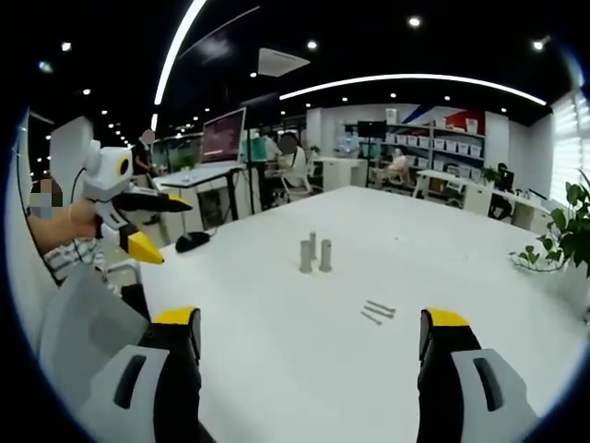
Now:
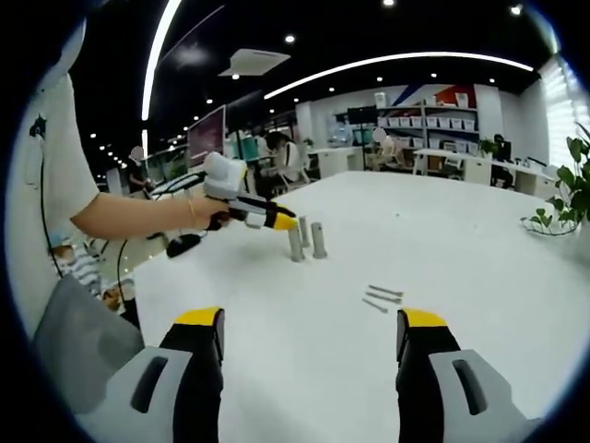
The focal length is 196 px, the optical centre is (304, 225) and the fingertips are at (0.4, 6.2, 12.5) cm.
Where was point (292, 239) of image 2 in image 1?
[303, 252]
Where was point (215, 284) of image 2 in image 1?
[222, 284]
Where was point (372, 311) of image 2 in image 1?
[368, 324]
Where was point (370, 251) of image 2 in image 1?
[370, 270]
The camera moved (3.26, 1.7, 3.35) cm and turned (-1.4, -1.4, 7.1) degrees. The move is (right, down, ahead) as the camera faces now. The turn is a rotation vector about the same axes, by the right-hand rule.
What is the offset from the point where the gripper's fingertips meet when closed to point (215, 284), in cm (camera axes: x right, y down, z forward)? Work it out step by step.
Match in image 1: (222, 284)
Lens distortion: too large to triangulate
Estimated depth: about 30.9 cm
Right of the camera: about -15.8 cm
Down from the camera: about 10.4 cm
From the fingertips = (right, down, depth) - fingertips = (-15.8, 10.4, 30.9) - (0.4, 6.2, 12.5) = (-16.2, 4.2, 18.4) cm
Between the fingers? no
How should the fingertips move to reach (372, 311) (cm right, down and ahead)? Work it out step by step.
Match in image 1: (368, 324)
Lens distortion: too large to triangulate
Estimated depth: about 21.9 cm
Right of the camera: about 8.5 cm
Down from the camera: about 10.9 cm
From the fingertips = (right, down, depth) - fingertips = (8.5, 10.9, 21.9) - (0.4, 6.2, 12.5) = (8.1, 4.7, 9.4) cm
Between the fingers? no
